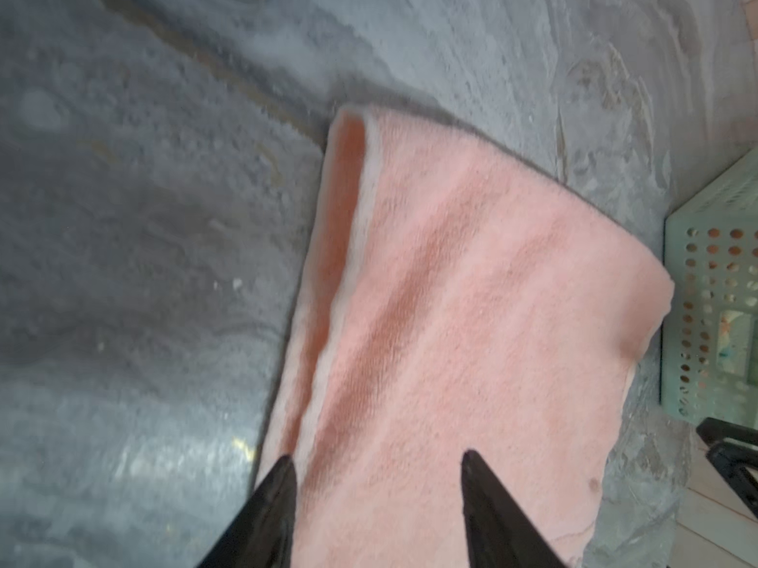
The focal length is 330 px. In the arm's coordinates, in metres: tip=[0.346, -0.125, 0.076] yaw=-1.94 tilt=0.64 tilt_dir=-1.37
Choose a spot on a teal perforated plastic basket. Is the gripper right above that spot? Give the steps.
Teal perforated plastic basket: pixel (730, 362)
Where the gripper would land: (303, 393)
Gap right in the image ≈ 0.424 m
Gap up in the image ≈ -0.056 m (measured in the arm's xy plane; from this camera angle, the point appears above the landing spot)
Image right, in the arm's axes = (cos(yaw), sin(yaw)) = (cos(-1.94), sin(-1.94)) = (-0.361, -0.933)
Image up, in the arm's axes = (-sin(yaw), cos(yaw)) = (0.933, -0.361)
Move = gap right × image right + gap up × image up = 0.424 × (-0.361, -0.933) + (-0.056) × (0.933, -0.361) = (-0.205, -0.375) m
New position = tip + move = (0.346, -0.125) + (-0.205, -0.375) = (0.141, -0.500) m
Length of the move = √((-0.205)² + (-0.375)²) = 0.427 m
Lined up (within 0.02 m)? 0.427 ≥ 0.02, so no
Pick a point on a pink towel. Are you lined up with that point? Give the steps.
Pink towel: pixel (483, 305)
Where the gripper would land: (303, 393)
Gap right in the image ≈ 0.107 m
Gap up in the image ≈ 0.025 m
Image right, in the arm's axes = (cos(yaw), sin(yaw)) = (cos(-1.94), sin(-1.94)) = (-0.361, -0.933)
Image up, in the arm's axes = (-sin(yaw), cos(yaw)) = (0.933, -0.361)
Move = gap right × image right + gap up × image up = 0.107 × (-0.361, -0.933) + 0.025 × (0.933, -0.361) = (-0.015, -0.109) m
New position = tip + move = (0.346, -0.125) + (-0.015, -0.109) = (0.331, -0.234) m
Length of the move = √((-0.015)² + (-0.109)²) = 0.110 m
Lined up (within 0.02 m)? 0.110 ≥ 0.02, so no
